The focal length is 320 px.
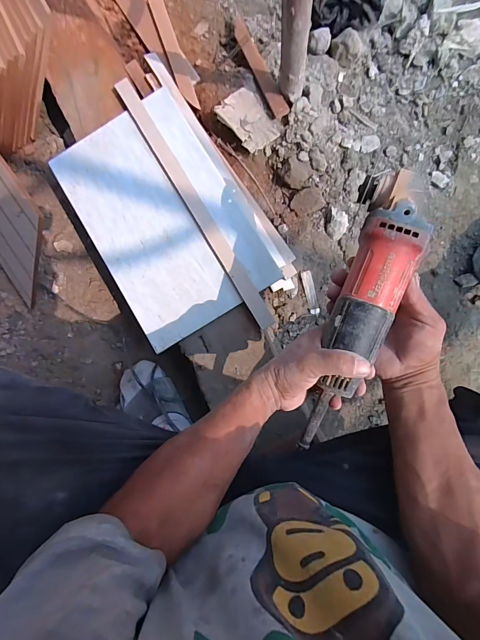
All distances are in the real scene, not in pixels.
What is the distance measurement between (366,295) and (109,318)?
1.714ft

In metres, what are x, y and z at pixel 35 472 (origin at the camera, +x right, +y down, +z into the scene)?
(-0.177, 0.132, 0.281)

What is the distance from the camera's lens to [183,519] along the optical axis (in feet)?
0.925

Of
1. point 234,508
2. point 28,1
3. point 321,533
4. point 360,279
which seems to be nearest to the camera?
point 321,533

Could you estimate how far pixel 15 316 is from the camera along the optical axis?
678 millimetres

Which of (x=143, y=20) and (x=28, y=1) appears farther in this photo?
(x=143, y=20)

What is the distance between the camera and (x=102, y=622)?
192 millimetres

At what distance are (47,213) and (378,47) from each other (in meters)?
0.768

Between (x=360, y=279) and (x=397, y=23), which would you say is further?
(x=397, y=23)

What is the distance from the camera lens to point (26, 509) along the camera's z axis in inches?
11.08

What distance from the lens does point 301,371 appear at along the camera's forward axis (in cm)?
32.8

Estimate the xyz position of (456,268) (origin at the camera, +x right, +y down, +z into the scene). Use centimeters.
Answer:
(41.6, -9.8, 62.3)

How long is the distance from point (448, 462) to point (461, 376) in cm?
36.9

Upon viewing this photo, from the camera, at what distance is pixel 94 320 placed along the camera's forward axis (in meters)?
0.665

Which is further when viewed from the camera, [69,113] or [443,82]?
[443,82]

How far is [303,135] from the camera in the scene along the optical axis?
61.3 centimetres

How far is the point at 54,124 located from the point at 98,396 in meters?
0.589

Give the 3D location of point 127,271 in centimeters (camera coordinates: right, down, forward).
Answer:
(-19.2, -8.3, 55.6)

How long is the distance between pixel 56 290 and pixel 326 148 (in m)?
0.611

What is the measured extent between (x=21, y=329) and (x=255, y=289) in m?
0.508

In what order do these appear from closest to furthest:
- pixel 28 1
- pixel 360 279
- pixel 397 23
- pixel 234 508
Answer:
pixel 234 508
pixel 360 279
pixel 28 1
pixel 397 23

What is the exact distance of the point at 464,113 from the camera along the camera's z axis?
2.145 ft

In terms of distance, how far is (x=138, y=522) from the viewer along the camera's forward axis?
26.3 centimetres
